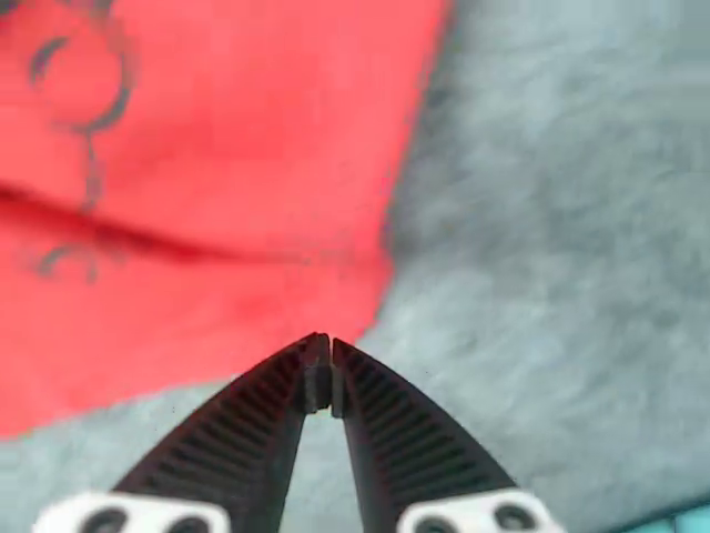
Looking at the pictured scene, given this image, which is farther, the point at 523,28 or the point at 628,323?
the point at 628,323

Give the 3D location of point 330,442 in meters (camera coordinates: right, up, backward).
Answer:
(-0.015, -0.069, -0.196)

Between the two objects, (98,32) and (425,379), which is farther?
(425,379)

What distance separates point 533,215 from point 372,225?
0.05 metres

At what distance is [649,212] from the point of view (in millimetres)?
149

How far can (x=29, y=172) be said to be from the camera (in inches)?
5.83

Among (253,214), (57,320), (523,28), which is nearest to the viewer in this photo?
(523,28)

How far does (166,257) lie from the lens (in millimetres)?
160

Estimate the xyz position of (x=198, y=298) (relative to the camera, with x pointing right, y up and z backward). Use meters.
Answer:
(-0.057, -0.010, -0.167)

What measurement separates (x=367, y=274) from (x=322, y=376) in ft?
0.16

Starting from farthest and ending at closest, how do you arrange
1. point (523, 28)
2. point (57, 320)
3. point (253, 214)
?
1. point (57, 320)
2. point (253, 214)
3. point (523, 28)

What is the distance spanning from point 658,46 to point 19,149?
178 mm

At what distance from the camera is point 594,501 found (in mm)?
207

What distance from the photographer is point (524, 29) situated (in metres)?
0.13

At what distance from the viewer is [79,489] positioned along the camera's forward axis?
0.21 meters

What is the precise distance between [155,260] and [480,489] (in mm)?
124

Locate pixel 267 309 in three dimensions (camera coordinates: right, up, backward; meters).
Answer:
(-0.034, -0.014, -0.168)

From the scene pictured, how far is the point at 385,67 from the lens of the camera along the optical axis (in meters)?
0.13

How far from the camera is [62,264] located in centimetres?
16.3

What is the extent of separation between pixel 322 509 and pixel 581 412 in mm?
114

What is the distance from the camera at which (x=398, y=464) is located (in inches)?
3.46

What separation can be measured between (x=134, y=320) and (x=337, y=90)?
104 millimetres
